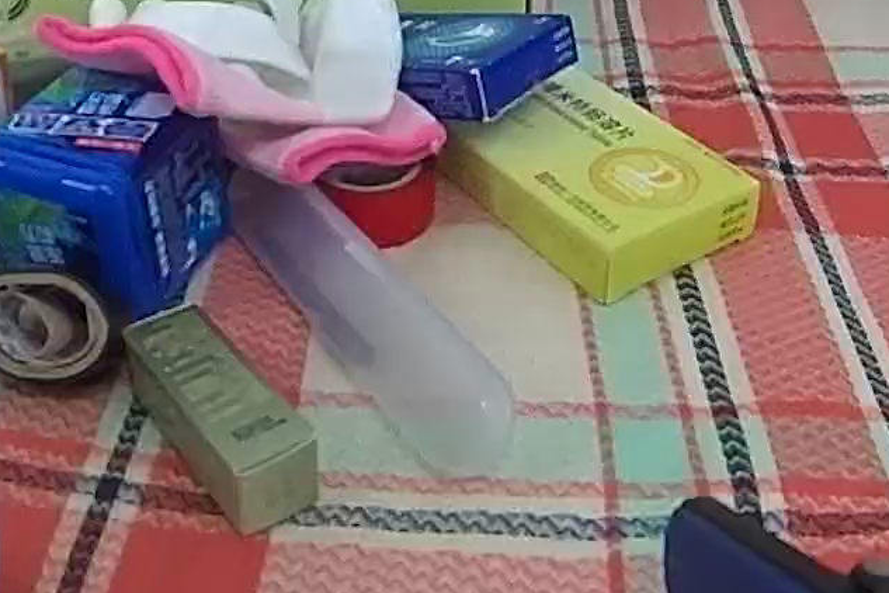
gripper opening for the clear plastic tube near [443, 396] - 30mm
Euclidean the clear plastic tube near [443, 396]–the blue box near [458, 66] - 120mm
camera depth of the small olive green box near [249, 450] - 229mm
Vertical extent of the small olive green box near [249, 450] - 21mm
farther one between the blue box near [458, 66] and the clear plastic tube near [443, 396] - the blue box
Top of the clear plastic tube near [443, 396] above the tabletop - 19mm
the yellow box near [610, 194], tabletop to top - 18mm
